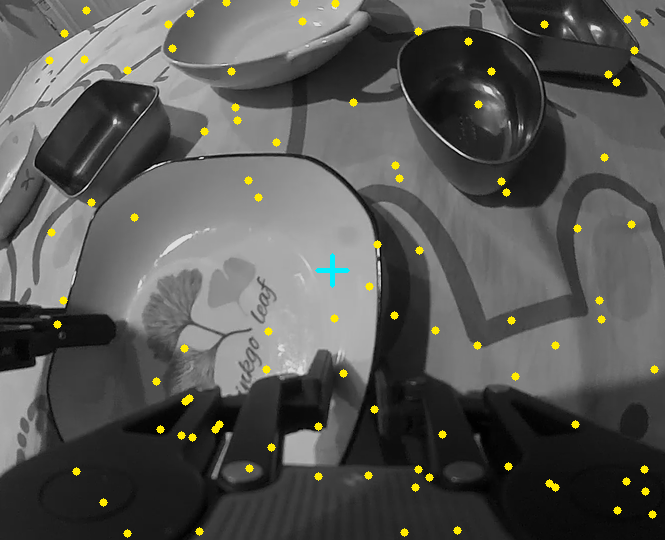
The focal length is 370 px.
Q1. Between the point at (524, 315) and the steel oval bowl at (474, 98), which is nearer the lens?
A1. The point at (524, 315).

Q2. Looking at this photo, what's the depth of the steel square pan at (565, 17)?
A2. Approx. 23.7 cm.

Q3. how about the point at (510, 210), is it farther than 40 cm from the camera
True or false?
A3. False.

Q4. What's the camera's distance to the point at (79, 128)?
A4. Approx. 28.0 cm.

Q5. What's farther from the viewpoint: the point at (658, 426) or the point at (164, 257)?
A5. The point at (164, 257).

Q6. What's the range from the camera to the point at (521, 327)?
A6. Approx. 16.4 cm.

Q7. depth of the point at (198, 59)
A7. Approx. 27.4 cm.

